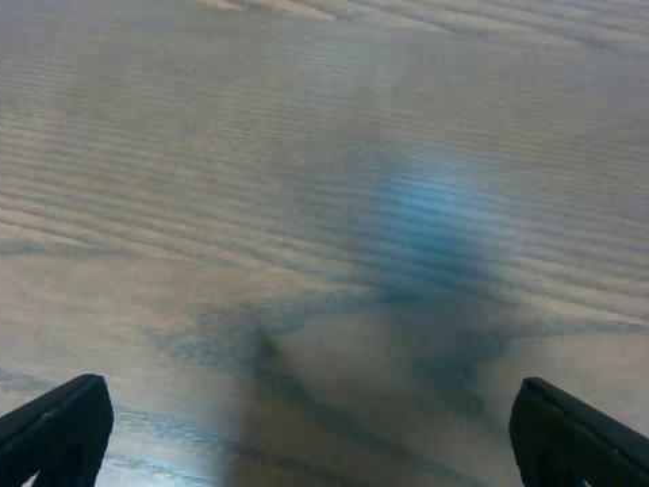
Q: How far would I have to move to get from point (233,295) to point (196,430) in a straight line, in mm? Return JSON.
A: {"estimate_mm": 59}
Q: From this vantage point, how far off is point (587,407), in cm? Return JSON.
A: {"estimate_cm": 8.0}
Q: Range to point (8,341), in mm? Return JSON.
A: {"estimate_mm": 185}
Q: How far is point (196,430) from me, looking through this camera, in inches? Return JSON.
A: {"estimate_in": 6.9}
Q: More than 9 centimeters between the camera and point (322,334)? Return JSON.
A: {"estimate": true}
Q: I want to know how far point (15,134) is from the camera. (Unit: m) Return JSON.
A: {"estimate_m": 0.233}
